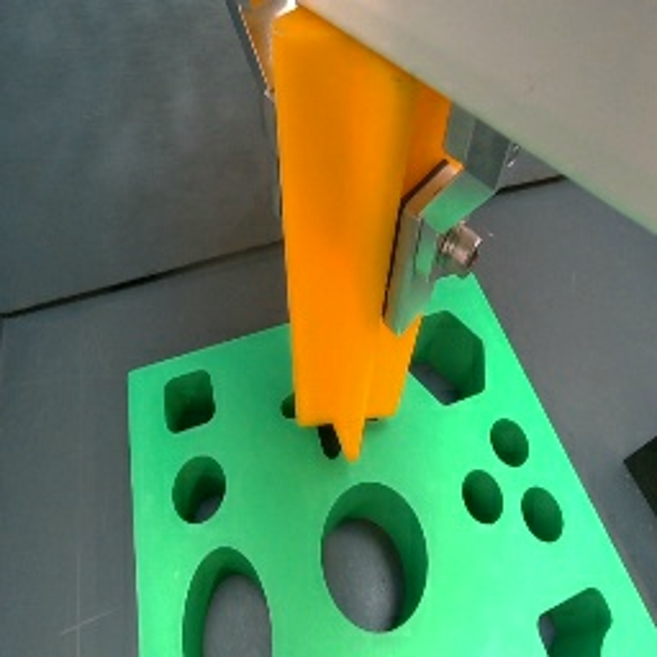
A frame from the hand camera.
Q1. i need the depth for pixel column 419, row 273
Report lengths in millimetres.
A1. 123

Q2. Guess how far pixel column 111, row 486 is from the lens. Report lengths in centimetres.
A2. 25

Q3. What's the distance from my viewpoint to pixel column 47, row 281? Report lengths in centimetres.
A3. 30

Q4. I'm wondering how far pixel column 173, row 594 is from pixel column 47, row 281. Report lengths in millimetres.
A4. 218

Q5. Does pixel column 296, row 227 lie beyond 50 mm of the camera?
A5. yes

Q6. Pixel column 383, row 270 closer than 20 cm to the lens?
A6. yes

